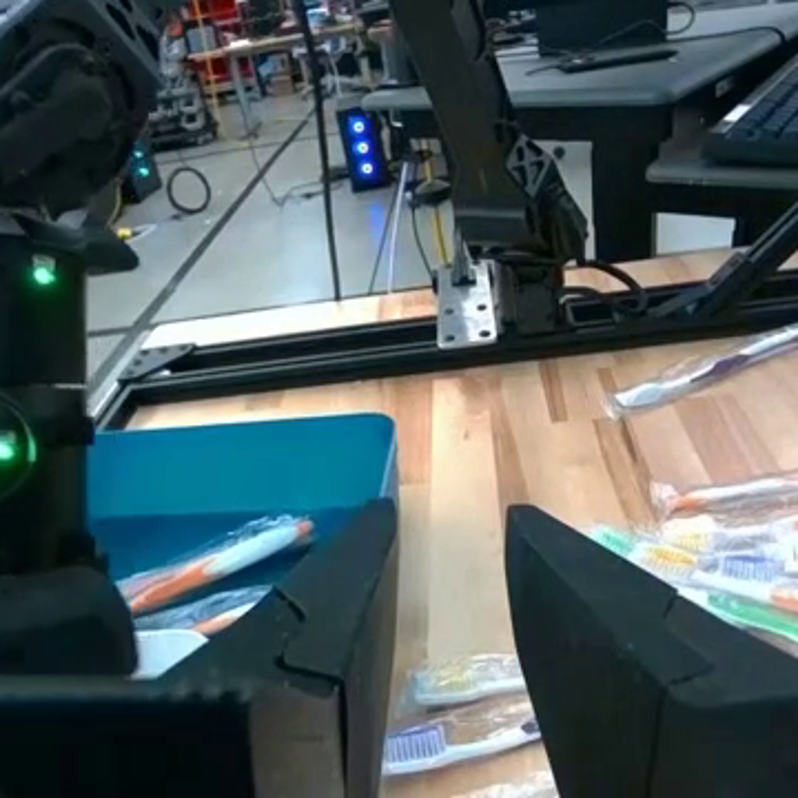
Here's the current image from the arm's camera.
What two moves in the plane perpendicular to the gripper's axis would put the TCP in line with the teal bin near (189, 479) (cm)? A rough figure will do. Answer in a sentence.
The alignment correction needed for the teal bin near (189, 479) in gripper coordinates is 14 cm to the left and 16 cm down.
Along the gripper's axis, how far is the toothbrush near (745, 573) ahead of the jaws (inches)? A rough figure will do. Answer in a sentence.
The remaining forward travel before the fingers are even with the toothbrush near (745, 573) is 8 in.
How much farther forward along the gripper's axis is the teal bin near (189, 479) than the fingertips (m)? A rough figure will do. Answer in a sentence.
Along the gripper's pointing direction, the teal bin near (189, 479) lies ahead of the fingertips by 0.34 m.
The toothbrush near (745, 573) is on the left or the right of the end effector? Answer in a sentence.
From the hand's current position, the toothbrush near (745, 573) is to the right.
